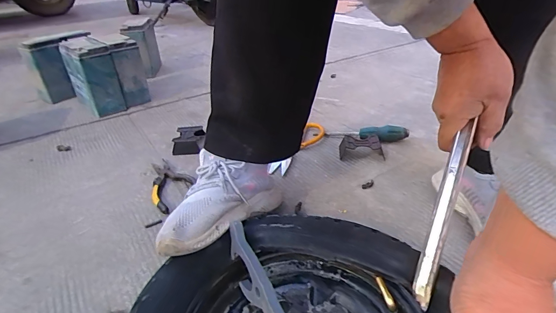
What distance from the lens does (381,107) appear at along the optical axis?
0.828 meters

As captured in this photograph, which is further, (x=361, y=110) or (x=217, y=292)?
(x=361, y=110)

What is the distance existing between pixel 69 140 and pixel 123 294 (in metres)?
0.511

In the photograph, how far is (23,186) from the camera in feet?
2.066

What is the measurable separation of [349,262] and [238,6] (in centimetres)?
31.3

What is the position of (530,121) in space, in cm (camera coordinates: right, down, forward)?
(14.4, -2.0, 19.4)

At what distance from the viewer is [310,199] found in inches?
21.74

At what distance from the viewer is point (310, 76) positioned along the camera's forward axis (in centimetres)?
46.7

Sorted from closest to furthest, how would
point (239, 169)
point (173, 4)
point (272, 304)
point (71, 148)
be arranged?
point (272, 304), point (239, 169), point (71, 148), point (173, 4)

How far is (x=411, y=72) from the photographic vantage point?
1.045 metres

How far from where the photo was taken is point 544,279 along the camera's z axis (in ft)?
0.712

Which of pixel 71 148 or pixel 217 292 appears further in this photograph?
pixel 71 148

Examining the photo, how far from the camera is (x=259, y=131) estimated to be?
443 mm

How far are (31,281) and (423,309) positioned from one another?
0.467 metres

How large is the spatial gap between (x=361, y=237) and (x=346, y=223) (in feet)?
0.097

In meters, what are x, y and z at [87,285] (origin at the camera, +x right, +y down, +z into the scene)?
(-0.236, 0.160, 0.421)

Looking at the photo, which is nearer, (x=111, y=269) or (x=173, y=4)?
(x=111, y=269)

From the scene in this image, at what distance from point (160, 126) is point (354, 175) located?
0.488 meters

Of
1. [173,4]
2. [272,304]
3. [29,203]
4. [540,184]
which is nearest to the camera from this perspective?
[540,184]

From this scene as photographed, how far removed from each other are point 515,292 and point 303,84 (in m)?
0.330

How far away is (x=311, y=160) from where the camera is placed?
66.2 centimetres

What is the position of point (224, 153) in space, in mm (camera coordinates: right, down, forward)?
(-70, -4, 450)

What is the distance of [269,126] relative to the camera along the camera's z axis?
45.1 cm
